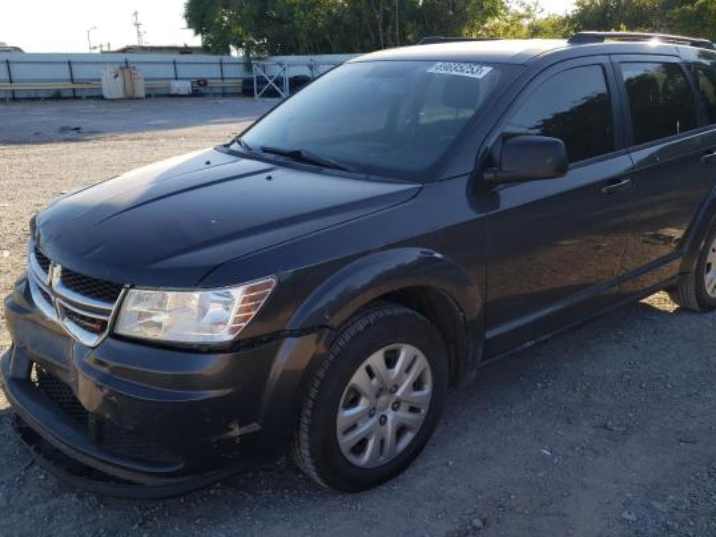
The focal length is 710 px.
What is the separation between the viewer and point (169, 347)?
244 cm

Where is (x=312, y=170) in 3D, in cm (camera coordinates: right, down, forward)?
(-21, -46, 330)

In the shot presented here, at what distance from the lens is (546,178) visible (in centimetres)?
321

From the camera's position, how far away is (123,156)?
13.0 m

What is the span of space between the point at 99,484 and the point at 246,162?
1674 mm

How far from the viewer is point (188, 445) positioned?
247 centimetres

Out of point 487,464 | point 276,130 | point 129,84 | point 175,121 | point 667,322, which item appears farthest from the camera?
point 129,84

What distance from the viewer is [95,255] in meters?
2.61

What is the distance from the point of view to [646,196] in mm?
3986

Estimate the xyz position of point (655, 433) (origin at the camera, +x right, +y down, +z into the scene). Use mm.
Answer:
(1431, 797, 3428)

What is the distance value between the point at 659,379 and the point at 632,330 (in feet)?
2.41

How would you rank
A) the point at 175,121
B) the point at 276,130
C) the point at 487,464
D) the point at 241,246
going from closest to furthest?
the point at 241,246
the point at 487,464
the point at 276,130
the point at 175,121

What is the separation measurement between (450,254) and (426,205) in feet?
0.78

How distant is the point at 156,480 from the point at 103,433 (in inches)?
11.1

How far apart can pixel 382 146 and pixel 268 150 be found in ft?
2.17

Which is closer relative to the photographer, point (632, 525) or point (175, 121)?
point (632, 525)

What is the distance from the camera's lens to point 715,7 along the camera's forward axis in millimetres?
29861

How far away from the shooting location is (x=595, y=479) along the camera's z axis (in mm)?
3070

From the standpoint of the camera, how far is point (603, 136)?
378 cm

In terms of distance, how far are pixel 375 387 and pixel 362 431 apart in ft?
0.59

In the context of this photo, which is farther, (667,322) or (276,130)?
(667,322)

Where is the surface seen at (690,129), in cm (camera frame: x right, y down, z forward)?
(205, -86, 437)
